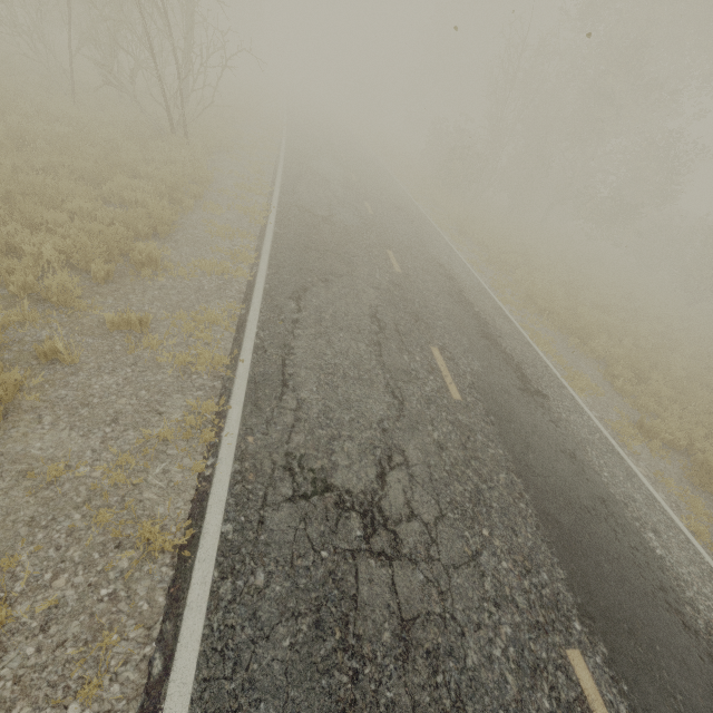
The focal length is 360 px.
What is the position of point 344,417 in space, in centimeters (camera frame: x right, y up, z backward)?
(-17, -87, -509)

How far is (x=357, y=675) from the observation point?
2914mm

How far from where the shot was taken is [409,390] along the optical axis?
602 cm

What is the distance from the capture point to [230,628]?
9.57ft

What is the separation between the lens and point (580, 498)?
17.7ft

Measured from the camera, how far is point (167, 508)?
3596 millimetres

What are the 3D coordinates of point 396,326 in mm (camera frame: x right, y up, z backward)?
(839, 627, -7566)

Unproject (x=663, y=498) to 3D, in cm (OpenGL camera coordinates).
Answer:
(561, -260, -652)

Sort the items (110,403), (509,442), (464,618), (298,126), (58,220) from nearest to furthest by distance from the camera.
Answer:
(464,618), (110,403), (509,442), (58,220), (298,126)

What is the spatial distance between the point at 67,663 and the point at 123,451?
1833 mm

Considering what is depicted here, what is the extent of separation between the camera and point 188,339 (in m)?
5.60

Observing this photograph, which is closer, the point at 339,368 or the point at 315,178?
the point at 339,368

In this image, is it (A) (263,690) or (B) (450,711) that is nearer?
(A) (263,690)

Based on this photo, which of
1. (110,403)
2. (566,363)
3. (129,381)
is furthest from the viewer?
(566,363)

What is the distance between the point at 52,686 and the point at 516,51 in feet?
88.8

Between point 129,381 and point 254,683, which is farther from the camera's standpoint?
point 129,381

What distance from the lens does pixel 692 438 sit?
8.29 m

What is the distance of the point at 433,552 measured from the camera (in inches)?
155

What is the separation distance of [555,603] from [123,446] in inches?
200
